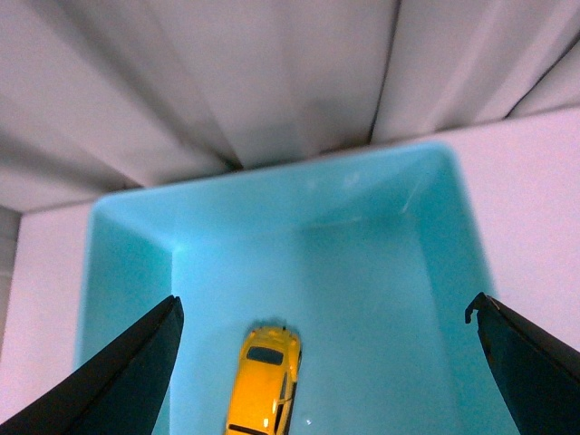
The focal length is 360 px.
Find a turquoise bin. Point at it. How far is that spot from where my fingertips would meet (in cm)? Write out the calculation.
Where the fingertips would meet: pixel (321, 298), depth ≈ 10.2 cm
Turquoise bin: pixel (351, 249), depth ≈ 30.9 cm
Forward = object depth - fingertip depth = 30.9 - 10.2 = 20.7 cm
Right of the fingertips ≈ 4.4 cm
Down from the fingertips ≈ 0.2 cm
Distance = √(forward² + right² + down²) = √(20.7² + 4.4² + 0.2²) = 21.2 cm
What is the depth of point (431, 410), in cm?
26.3
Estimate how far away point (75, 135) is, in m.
0.230
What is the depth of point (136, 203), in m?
0.246
